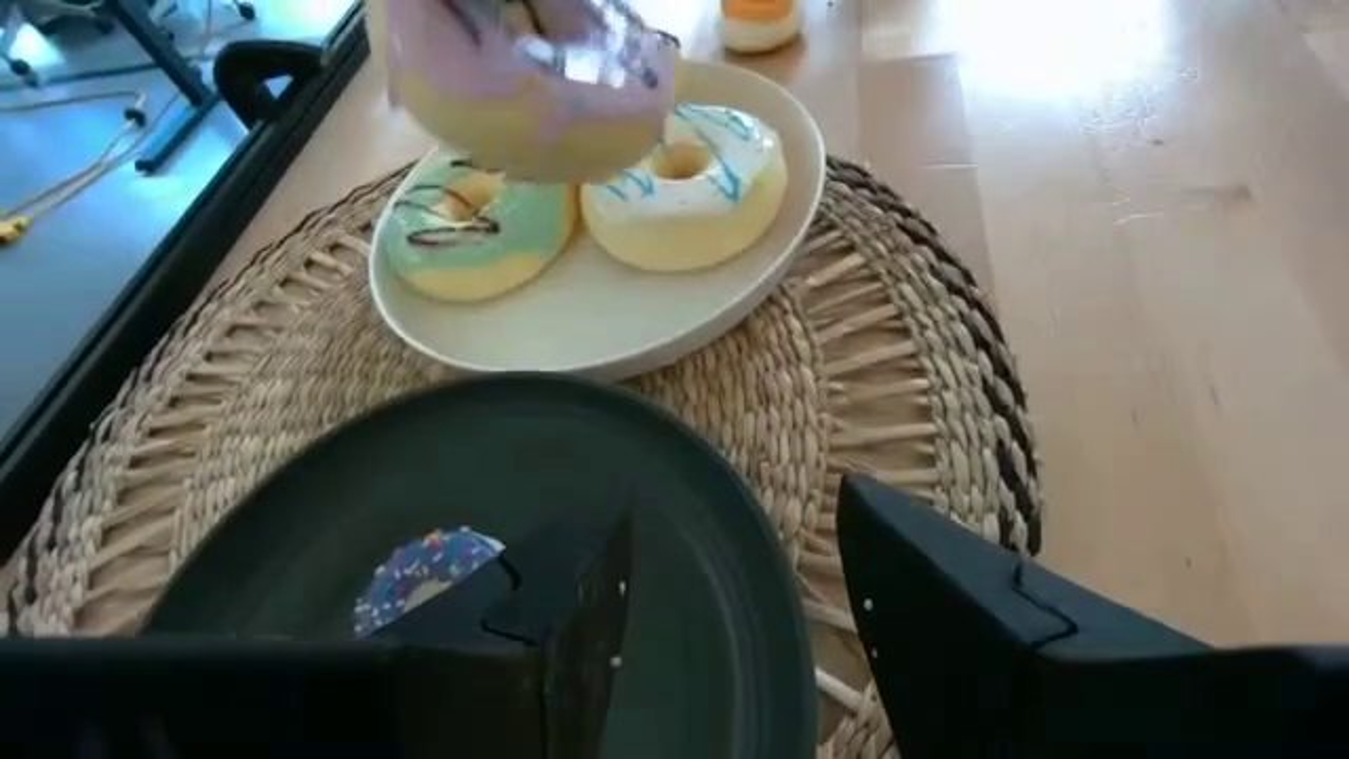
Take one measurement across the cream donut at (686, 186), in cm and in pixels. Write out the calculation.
True size ≈ 8.0 cm
Opposite edges: (618, 258), (771, 129)
Apparent size = √((771 − 618)² + (258 − 129)²) = 200 px
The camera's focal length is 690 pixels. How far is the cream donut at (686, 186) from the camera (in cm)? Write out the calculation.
Depth = focal length × true size / apparent size = 690 × 8.0 / 200 = 27.6 cm
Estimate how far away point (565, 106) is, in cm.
16.7
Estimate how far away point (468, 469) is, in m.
0.230
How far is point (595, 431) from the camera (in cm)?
22.0
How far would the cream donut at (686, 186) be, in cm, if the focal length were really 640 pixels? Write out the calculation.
Depth = focal length × true size / apparent size = 640 × 8.0 / 200 = 25.6 cm
